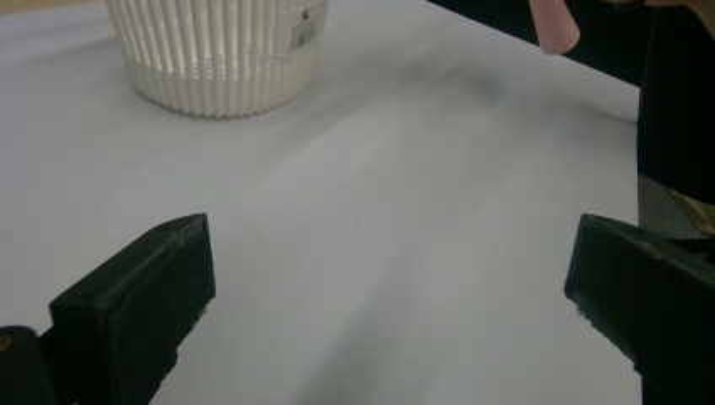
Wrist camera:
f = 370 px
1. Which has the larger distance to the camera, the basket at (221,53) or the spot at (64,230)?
the basket at (221,53)
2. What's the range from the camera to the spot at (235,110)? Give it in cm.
25.5 centimeters
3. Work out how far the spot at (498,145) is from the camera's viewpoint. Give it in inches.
12.4 inches
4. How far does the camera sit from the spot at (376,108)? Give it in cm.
31.5 centimeters
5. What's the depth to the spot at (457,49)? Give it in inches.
17.5 inches
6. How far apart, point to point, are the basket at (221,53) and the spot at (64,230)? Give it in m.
0.129 meters
